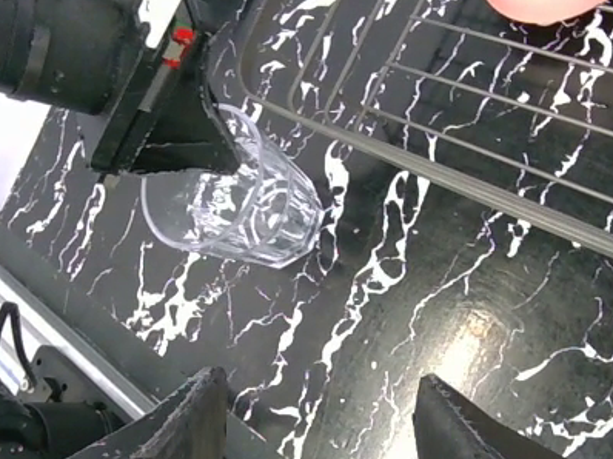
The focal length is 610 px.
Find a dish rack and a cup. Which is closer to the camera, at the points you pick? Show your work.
Dish rack: at (375, 99), depth ≈ 39.1 cm
Cup: at (256, 214), depth ≈ 34.0 cm
Comparison: 34.0 < 39.1
Closer to the camera: cup
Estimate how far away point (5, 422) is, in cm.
35.4
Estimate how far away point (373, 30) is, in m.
0.398
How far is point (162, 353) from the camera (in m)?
0.448
